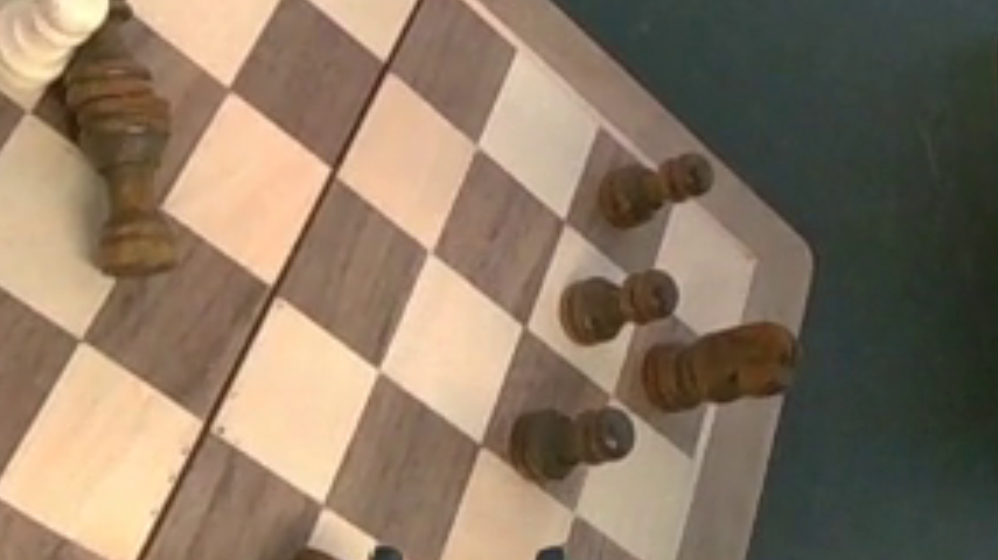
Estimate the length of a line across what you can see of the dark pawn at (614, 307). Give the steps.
Real size ~ 2.9 cm
Endpoints: (560, 314), (679, 300)
Size in the image = sqrt((679 - 560)**2 + (314 - 300)**2) = 120 px
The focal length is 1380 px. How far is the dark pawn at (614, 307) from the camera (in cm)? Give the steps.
Depth = focal length * real size / size in the image = 1380 * 2.9 / 120 = 33.4 cm
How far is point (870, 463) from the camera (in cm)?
42.0
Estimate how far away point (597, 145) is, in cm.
34.3
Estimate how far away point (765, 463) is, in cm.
35.2
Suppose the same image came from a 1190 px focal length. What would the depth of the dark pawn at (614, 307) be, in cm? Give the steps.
Depth = focal length * real size / size in the image = 1190 * 2.9 / 120 = 28.8 cm
